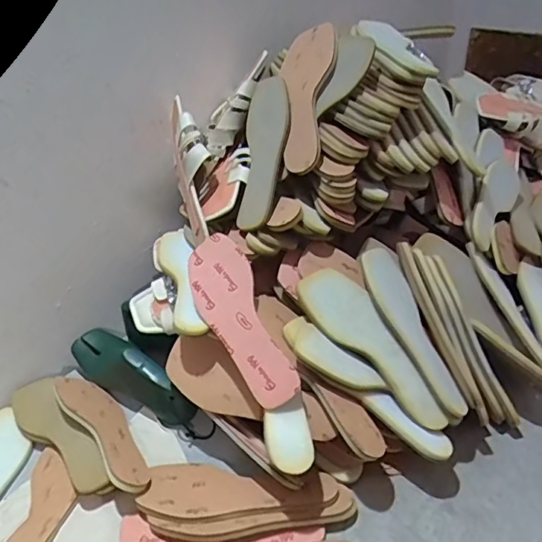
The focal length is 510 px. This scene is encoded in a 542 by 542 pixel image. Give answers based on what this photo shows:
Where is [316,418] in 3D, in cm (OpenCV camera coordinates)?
(5.5, 17.7, 61.1)

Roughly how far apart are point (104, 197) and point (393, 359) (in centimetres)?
47.7

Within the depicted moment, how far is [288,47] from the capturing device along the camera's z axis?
746mm

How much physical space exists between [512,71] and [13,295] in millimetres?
1024

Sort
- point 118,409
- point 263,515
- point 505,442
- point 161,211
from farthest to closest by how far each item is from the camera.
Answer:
1. point 161,211
2. point 118,409
3. point 505,442
4. point 263,515

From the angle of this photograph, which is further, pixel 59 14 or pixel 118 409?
pixel 118 409

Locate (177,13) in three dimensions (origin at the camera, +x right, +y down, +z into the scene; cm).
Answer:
(-12.8, -35.3, 69.6)

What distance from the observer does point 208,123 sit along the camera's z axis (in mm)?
821

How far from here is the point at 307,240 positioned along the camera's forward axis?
687 millimetres

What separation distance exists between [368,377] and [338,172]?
27.0 centimetres

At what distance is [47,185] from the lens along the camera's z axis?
688 mm

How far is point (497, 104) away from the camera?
0.86 metres

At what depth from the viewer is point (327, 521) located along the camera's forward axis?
582 millimetres

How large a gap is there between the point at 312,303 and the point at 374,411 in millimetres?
151

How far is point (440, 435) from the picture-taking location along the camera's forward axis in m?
0.60

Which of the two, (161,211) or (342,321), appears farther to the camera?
(161,211)

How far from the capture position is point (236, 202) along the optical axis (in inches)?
28.39

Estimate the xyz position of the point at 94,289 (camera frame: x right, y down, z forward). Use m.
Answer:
(-0.279, 0.030, 0.806)

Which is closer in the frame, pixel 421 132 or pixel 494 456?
pixel 494 456

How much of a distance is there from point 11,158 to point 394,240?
54.0 centimetres

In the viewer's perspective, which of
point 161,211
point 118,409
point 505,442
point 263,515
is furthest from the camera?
point 161,211

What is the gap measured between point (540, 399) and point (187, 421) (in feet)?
1.59

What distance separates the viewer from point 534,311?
0.76 meters
